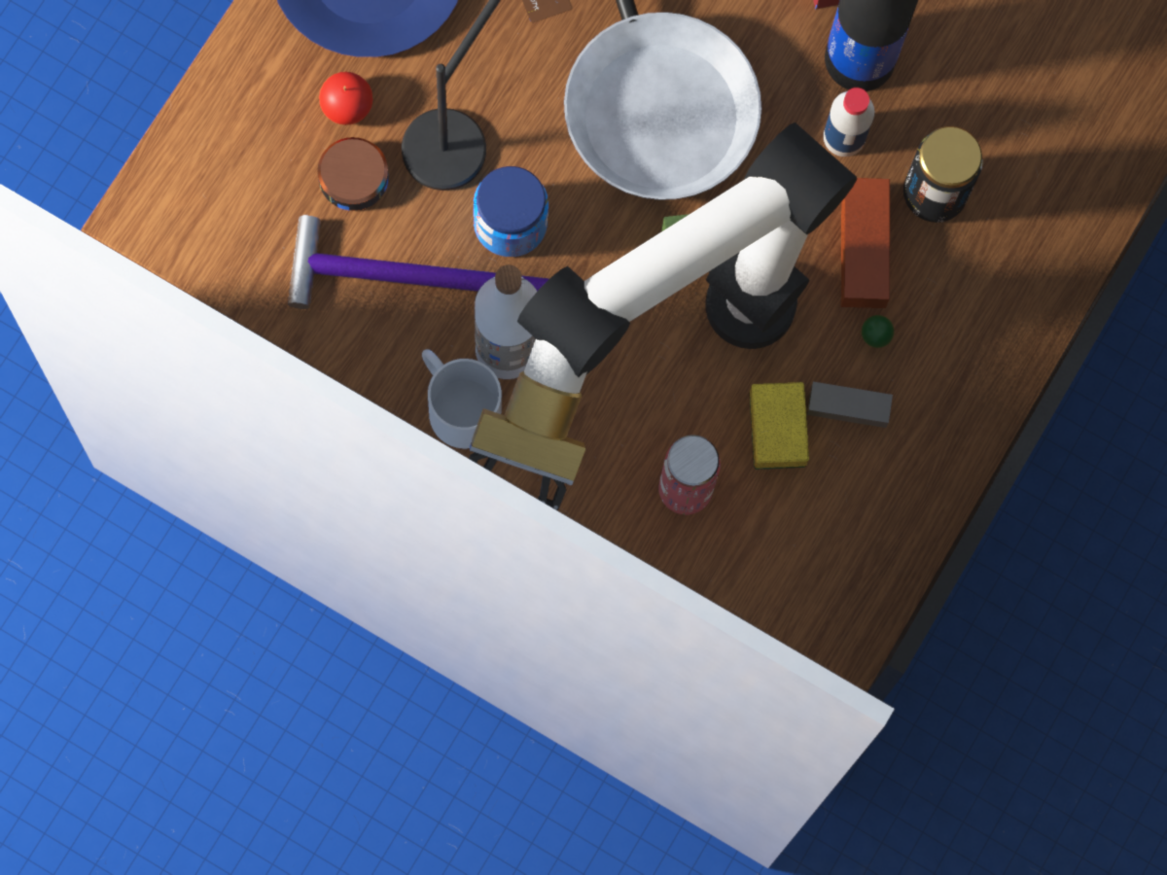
1. I need the actual distance from the spot at column 1128, row 161 to the jar at pixel column 942, row 174, not the on-screen one. [centimeters]
30 centimetres.
2. The ball at pixel column 877, row 331 — depth (centimeters)?
381 centimetres.
3. distance from camera to the mug at pixel column 459, row 397 (centimeters)?
381 centimetres.
